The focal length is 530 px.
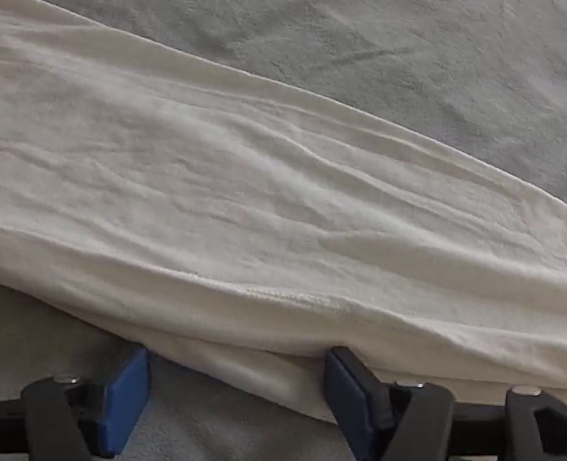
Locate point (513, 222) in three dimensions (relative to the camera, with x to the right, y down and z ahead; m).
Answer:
(0.092, -0.003, 0.200)

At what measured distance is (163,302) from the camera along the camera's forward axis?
0.153 metres

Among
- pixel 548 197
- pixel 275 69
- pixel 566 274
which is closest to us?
pixel 566 274

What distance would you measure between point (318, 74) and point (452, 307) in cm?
12.1

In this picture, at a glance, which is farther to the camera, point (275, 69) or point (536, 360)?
point (275, 69)

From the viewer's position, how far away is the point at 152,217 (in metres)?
0.178

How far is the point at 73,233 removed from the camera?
0.168 meters

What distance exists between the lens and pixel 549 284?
0.587 ft

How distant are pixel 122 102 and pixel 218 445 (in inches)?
5.38

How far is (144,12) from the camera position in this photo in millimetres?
249

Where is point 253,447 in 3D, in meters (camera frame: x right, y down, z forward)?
(-0.008, 0.061, 0.143)

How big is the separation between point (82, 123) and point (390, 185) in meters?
0.122

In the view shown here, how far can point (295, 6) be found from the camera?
10.43 inches

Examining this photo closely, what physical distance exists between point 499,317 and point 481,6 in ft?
0.690

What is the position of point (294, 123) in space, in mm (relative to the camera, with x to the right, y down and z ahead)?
(5, -43, 213)

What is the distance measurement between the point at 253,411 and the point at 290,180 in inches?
3.34

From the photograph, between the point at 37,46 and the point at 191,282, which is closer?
the point at 191,282

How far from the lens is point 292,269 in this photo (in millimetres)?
174

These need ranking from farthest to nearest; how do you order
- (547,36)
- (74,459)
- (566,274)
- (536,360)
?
(547,36) → (566,274) → (536,360) → (74,459)

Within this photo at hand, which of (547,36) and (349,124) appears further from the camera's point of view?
(547,36)

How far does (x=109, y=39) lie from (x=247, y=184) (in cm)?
10.1

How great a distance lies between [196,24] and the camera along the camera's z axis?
0.812ft

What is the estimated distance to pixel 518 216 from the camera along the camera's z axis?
202 millimetres
